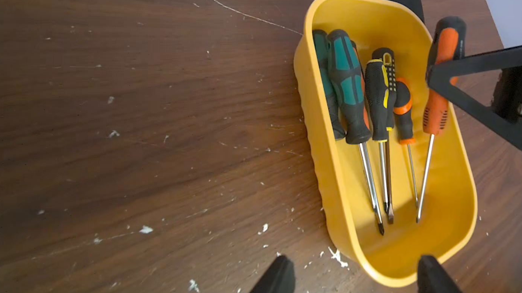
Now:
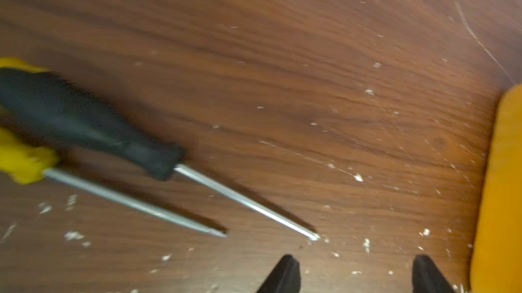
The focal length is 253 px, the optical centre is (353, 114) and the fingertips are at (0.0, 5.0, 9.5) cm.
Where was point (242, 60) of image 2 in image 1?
out of view
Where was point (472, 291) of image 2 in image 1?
[337, 247]
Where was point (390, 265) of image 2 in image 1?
[235, 285]
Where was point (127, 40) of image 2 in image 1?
out of view
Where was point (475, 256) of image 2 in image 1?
[326, 215]
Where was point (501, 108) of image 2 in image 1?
[295, 70]
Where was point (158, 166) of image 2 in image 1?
out of view
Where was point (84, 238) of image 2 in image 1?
out of view
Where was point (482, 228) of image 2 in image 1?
[320, 188]
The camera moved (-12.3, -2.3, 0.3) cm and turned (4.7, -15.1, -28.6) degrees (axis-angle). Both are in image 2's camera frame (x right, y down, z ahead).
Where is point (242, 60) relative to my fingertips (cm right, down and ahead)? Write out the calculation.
Match in image 1: out of view, so can't triangulate
Depth ≈ 17.8 cm
Right of the camera ≈ -7.8 cm
Down from the camera ≈ -3.6 cm
From the fingertips = (right, down, depth) − fingertips = (-7.8, -3.6, 17.8) − (0.0, 5.0, 9.5) = (-7.8, -8.6, 8.3) cm
Between the fingers? no
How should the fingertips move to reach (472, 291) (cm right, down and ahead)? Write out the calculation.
Match in image 1: (337, 247)
Lens distortion: small
Without the rotation = (337, 247) rotated by (-4.7, 15.1, 28.6) degrees = (333, 263)
Shift in x = 333 − 472 = -139 px
Pixels from centre = 333 − 353 = -20 px
Depth = (focal length × move right − pixels from centre × move ahead) ÷ shift = (253 × (-12.3) − (-20) × 0.3) ÷ (-139) = (-3111.9 − (-6)) ÷ (-139) = -3105.9 ÷ (-139) = 22.3 cm
Right of the camera ≈ 10.5 cm
Down from the camera ≈ 14.5 cm
From the fingertips = (right, down, depth) − fingertips = (10.5, 14.5, 22.3) − (0.0, 5.0, 9.5) = (10.5, 9.5, 12.8) cm
Between the fingers? no
